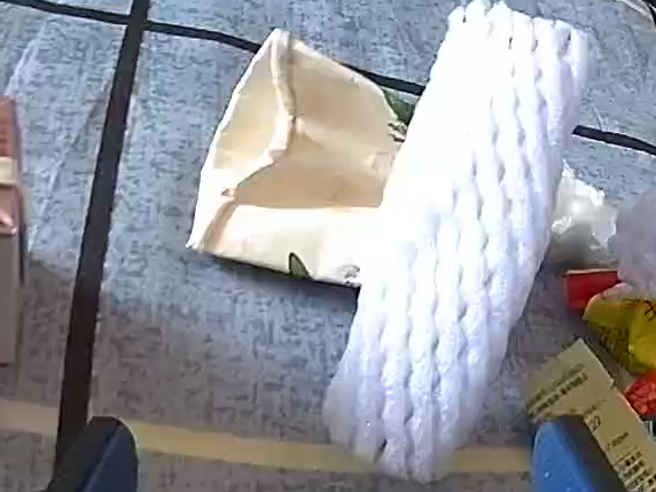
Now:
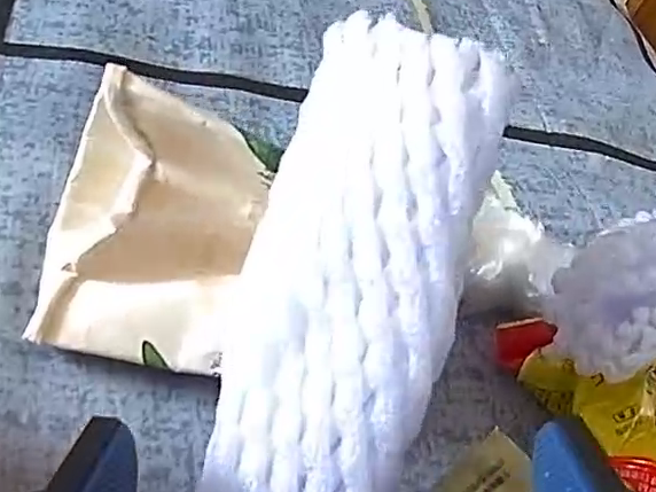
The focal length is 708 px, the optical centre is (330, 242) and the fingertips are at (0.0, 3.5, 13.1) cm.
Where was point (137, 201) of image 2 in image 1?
[288, 142]
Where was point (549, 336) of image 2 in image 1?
[610, 279]
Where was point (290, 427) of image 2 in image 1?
[398, 330]
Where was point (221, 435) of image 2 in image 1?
[356, 331]
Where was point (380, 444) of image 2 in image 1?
[471, 349]
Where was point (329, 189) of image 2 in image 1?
[457, 129]
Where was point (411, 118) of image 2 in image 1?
[520, 76]
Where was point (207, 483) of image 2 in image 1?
[342, 369]
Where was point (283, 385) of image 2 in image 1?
[392, 301]
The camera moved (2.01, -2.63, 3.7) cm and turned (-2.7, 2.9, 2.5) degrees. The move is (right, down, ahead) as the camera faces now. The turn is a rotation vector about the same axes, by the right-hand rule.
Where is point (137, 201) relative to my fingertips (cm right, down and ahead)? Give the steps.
In image 1: (288, 142)
Lens distortion: small
Without the rotation = (288, 142) rotated by (2.7, -2.9, -2.5) degrees = (246, 110)
Shift in x = 246 - 137 = 109 px
Pixels from centre = 246 - 330 = -84 px
Depth = (focal length × move right - pixels from centre × move ahead) / shift = (708 × 2.01 - (-84) × 3.7) / 109 = (1423.08 - (-310.8)) / 109 = 1733.88 / 109 = 15.9 cm
Right of the camera ≈ -4.5 cm
Down from the camera ≈ -0.9 cm
Offset = (right, down, depth) - fingertips = (-4.5, -0.9, 15.9) - (0.0, 3.5, 13.1) = (-4.5, -4.4, 2.8) cm
Is that point where the fingertips would close? no
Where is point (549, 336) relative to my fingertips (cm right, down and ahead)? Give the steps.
In image 1: (610, 279)
Lens distortion: noticeable, but triangulation still works here
Without the rotation = (610, 279) rotated by (2.7, -2.9, -2.5) degrees = (570, 234)
Shift in y = 234 - 336 = -102 px
Pixels from centre = 234 - 242 = -8 px
Depth = (focal length × move down - pixels from centre × move ahead) / shift = (708 × (-2.63) - (-8) × 3.7) / (-102) = (-1862.04 - (-29.6)) / (-102) = -1832.44 / (-102) = 18.0 cm
Right of the camera ≈ 5.8 cm
Down from the camera ≈ 2.5 cm
Offset = (right, down, depth) - fingertips = (5.8, 2.5, 18.0) - (0.0, 3.5, 13.1) = (5.8, -1.0, 4.9) cm
Is that point where the fingertips would close? no
